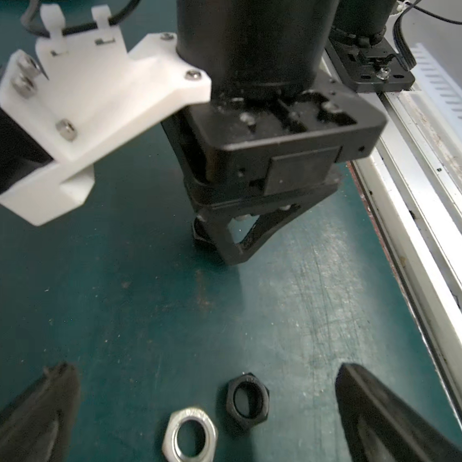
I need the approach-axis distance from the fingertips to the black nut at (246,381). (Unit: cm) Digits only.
2.8

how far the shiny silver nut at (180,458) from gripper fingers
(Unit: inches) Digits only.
2.4

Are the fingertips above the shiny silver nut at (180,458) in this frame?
yes

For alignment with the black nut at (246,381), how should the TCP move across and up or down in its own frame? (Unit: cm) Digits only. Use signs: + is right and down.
(1.9, 4.2)

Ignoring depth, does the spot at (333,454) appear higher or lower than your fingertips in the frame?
lower

